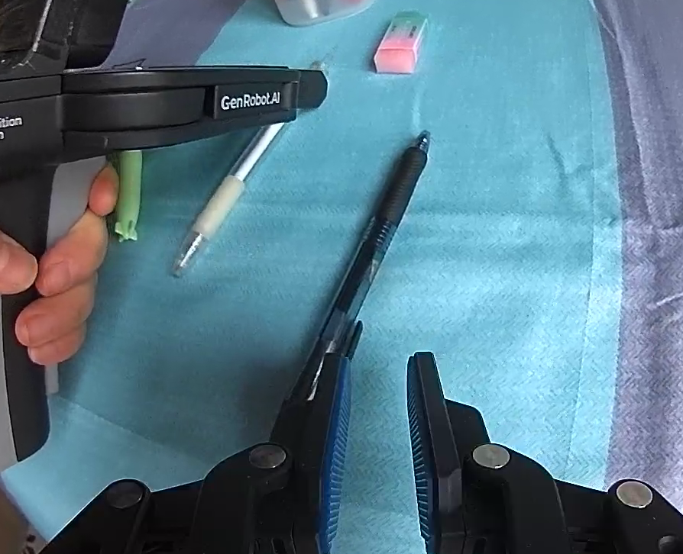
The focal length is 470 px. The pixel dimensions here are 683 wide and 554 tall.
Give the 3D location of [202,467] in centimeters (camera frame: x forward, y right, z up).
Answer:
(15.3, -5.0, -6.8)

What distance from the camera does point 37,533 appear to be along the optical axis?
0.156 meters

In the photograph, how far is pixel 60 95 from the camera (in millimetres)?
91

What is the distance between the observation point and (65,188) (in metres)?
0.129

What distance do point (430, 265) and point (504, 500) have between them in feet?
0.352

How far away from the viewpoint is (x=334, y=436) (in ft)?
0.288

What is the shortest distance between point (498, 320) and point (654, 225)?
0.071m

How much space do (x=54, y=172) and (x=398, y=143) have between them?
13.9 cm

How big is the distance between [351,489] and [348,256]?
85 mm

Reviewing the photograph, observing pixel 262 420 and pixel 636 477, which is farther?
pixel 262 420

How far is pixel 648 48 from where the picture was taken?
186 mm

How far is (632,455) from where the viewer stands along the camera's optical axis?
115 millimetres

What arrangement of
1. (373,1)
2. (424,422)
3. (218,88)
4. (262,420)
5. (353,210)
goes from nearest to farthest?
(424,422), (218,88), (262,420), (353,210), (373,1)

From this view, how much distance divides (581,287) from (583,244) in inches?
0.66

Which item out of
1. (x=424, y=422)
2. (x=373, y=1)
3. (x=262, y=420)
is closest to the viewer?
(x=424, y=422)

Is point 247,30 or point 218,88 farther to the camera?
point 247,30

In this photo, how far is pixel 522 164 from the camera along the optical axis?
0.573 feet

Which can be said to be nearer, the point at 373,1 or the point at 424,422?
the point at 424,422

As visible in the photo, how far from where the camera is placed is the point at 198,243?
7.82 inches

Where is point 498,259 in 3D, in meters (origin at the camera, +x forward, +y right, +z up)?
(0.159, 0.055, 0.006)

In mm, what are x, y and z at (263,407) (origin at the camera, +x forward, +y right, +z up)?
(158, -27, -46)

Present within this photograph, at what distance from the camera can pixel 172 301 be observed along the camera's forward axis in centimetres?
19.2

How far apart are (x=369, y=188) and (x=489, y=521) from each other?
14.4 cm
